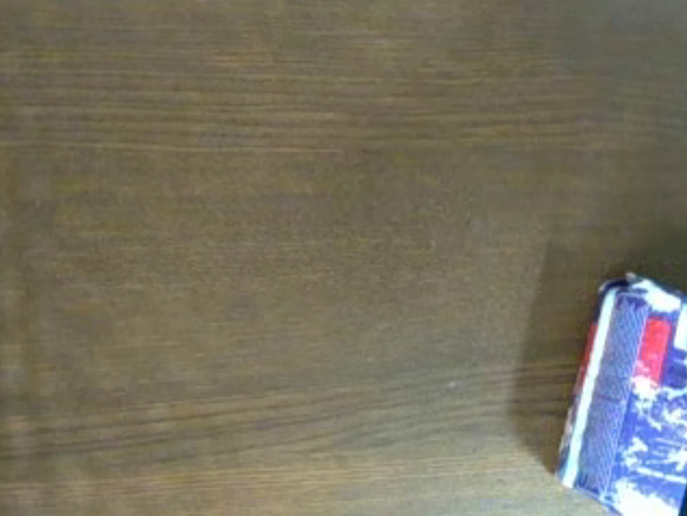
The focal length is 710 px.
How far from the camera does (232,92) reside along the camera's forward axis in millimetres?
402

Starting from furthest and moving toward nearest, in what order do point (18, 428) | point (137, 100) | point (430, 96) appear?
point (430, 96) → point (137, 100) → point (18, 428)

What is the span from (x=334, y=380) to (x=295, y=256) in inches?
2.87

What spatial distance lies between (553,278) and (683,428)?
0.360 feet

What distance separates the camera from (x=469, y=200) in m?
0.42

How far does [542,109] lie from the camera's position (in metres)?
0.43

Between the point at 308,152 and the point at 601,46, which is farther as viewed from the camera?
the point at 601,46

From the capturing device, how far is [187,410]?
0.38 metres

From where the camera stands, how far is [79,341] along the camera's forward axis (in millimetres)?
378

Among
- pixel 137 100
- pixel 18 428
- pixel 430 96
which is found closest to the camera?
pixel 18 428

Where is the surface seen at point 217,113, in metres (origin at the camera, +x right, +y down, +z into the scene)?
(-0.072, -0.082, 0.400)

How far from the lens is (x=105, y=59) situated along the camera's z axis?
39.3cm

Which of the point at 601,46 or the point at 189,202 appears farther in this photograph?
the point at 601,46

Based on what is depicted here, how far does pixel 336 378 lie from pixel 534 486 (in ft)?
0.43

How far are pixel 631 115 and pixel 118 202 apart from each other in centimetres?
31.2

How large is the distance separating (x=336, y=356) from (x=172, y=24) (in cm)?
21.0

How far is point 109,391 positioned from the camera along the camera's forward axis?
378 mm

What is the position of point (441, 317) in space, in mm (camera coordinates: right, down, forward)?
(56, 35, 409)

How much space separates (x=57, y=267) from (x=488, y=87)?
269mm

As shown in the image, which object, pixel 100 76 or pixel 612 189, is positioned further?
pixel 612 189

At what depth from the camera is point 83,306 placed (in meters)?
0.38

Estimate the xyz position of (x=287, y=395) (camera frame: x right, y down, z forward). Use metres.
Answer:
(-0.032, 0.077, 0.392)

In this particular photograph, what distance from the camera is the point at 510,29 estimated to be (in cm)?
43.1
